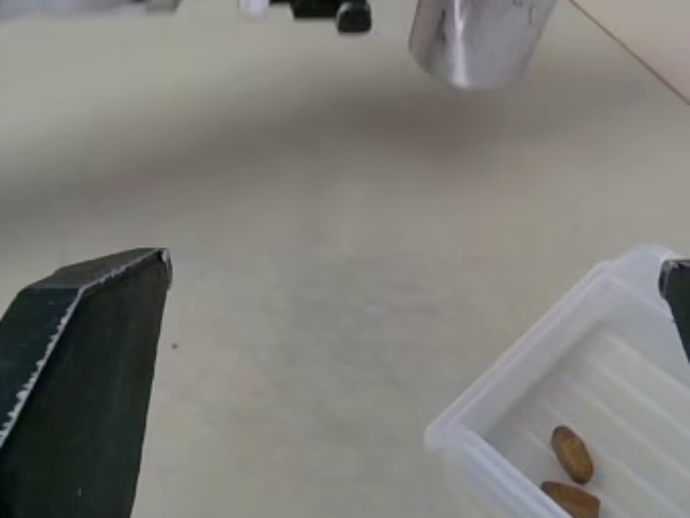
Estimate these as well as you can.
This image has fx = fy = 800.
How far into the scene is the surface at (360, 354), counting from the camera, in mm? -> The surface at (360, 354) sits about 297 mm away.
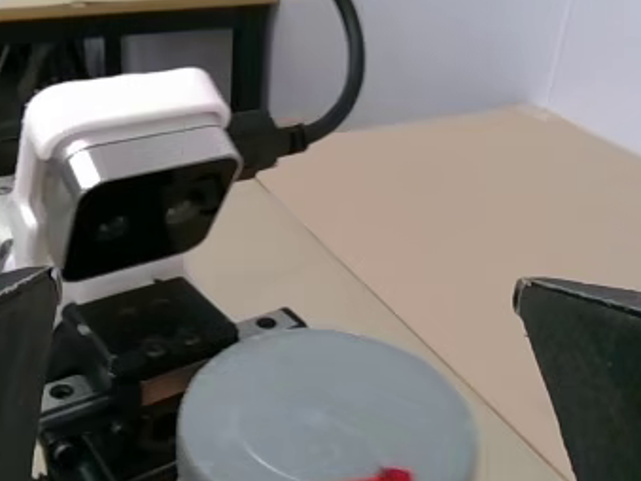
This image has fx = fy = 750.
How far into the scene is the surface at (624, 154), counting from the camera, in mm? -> The surface at (624, 154) sits about 835 mm away.
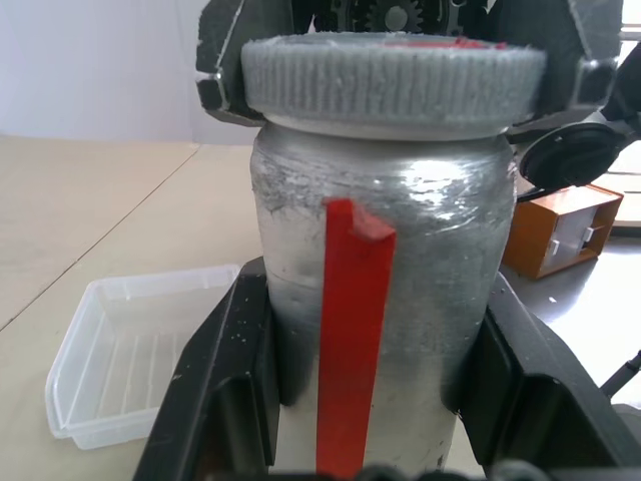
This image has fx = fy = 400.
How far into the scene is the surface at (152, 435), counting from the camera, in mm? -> The surface at (152, 435) sits about 56 mm away.
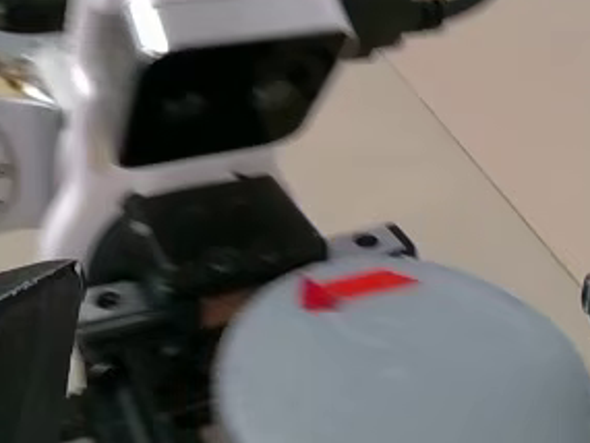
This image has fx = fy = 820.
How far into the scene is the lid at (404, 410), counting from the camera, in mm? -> The lid at (404, 410) sits about 94 mm away.
